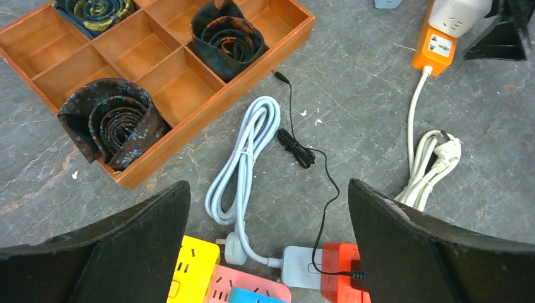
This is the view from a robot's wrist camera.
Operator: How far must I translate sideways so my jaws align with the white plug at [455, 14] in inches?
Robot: 10.8 inches to the right
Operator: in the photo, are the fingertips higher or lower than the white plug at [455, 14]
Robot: lower
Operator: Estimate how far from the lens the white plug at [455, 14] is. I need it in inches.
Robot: 15.7 inches
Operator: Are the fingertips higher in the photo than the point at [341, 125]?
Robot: no
